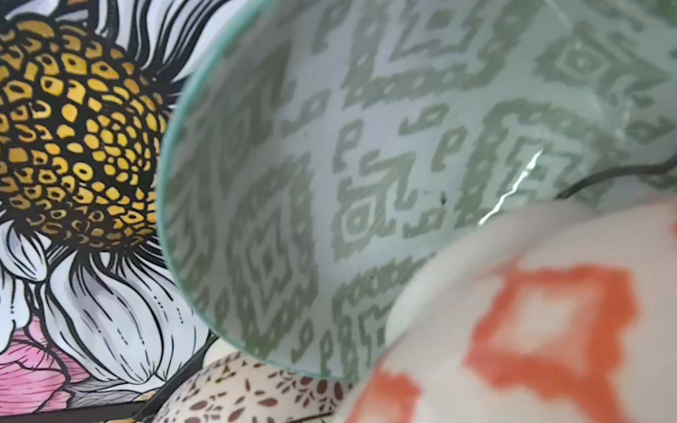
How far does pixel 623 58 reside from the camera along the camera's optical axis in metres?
0.111

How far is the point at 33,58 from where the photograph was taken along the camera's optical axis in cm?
19.6

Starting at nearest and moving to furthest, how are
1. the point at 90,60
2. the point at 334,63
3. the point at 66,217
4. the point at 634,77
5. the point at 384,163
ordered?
1. the point at 634,77
2. the point at 334,63
3. the point at 384,163
4. the point at 90,60
5. the point at 66,217

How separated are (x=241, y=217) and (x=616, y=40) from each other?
0.095 meters

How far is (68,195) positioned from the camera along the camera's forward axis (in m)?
0.233

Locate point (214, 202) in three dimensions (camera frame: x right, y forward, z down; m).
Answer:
(-0.027, 0.116, -0.001)

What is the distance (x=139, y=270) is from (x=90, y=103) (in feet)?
0.300

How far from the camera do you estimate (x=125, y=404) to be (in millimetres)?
347

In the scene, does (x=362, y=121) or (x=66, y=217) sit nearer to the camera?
(x=362, y=121)

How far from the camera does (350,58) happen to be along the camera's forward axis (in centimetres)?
13.5

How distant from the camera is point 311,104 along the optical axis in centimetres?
13.9

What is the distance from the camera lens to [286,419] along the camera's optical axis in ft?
0.465

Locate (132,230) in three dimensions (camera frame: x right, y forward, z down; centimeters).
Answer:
(-10.0, 25.4, 1.1)

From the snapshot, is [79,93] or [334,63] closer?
[334,63]

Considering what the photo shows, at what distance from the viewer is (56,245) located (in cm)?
24.6

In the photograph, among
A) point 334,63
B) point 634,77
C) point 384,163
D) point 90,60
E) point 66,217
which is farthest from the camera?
point 66,217

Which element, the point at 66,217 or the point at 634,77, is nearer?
the point at 634,77

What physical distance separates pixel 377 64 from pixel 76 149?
144 mm

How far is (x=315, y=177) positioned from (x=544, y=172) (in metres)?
0.067

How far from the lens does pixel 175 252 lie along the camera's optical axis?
0.104m

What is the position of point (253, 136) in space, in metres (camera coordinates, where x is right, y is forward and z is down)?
(-0.021, 0.133, -0.016)

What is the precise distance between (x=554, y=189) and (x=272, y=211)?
8.0 cm
